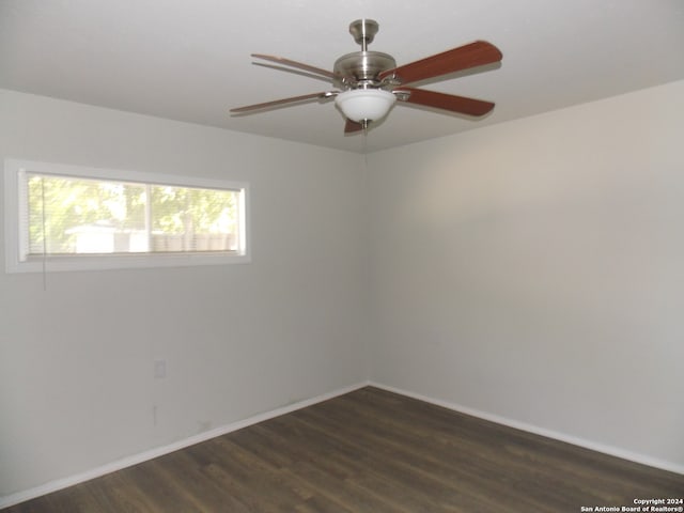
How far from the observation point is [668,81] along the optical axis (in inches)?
102

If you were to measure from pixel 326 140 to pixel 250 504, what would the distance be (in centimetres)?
289

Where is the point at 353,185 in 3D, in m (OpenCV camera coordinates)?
(0.12, -0.74, 4.43)

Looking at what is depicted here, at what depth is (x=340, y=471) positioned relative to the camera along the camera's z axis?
2.79 m

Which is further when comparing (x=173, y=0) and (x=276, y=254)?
(x=276, y=254)

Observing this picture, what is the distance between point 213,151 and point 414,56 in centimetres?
185

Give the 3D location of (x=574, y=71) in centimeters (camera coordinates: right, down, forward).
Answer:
(130, -104, 238)

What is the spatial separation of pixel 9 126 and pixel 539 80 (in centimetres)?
313

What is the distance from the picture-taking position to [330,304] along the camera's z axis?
4195mm

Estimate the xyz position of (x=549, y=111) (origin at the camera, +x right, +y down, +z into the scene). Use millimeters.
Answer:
(1530, -1066, 3117)

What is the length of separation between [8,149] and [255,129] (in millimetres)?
1638

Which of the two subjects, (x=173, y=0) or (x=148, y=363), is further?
(x=148, y=363)

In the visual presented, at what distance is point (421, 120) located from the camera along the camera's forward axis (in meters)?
3.26

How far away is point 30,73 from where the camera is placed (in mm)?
2256

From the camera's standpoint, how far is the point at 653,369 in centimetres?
272

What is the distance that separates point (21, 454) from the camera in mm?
2520

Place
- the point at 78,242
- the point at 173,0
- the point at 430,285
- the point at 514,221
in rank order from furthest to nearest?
the point at 430,285, the point at 514,221, the point at 78,242, the point at 173,0

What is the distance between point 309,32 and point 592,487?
2.93 meters

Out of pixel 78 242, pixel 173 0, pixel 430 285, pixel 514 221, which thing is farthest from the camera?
pixel 430 285

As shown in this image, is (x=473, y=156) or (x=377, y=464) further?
(x=473, y=156)

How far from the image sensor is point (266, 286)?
3686mm

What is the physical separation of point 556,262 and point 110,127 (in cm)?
329

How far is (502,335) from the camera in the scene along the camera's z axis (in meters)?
3.46
